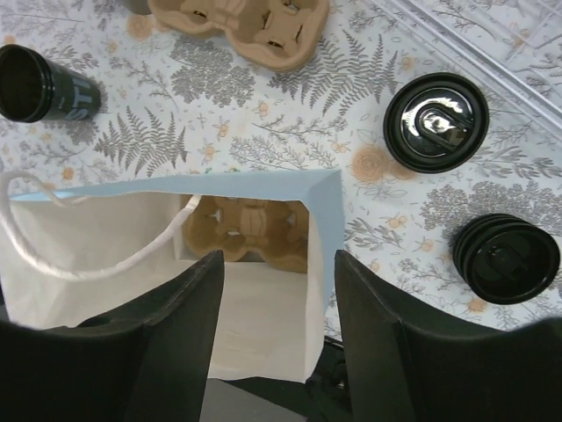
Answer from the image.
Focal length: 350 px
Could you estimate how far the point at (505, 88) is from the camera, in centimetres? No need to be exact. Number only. 37
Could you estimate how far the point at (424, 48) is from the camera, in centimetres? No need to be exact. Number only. 39
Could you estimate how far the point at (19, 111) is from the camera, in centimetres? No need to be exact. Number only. 44
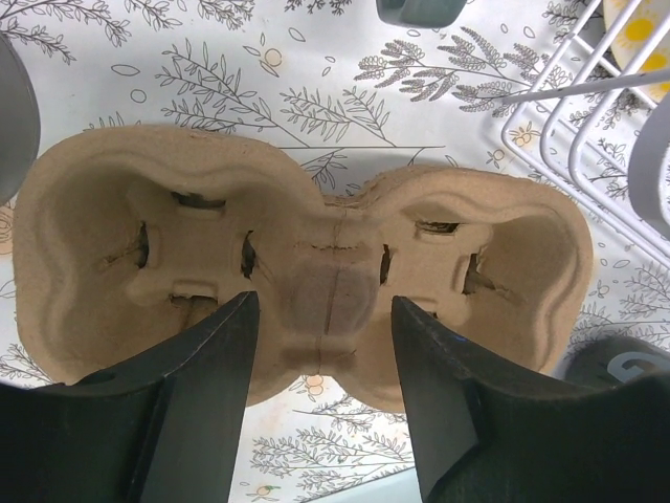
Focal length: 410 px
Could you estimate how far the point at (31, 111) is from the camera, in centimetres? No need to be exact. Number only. 18
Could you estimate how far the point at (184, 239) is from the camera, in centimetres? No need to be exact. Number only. 18
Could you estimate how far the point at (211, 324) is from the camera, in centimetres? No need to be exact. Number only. 11
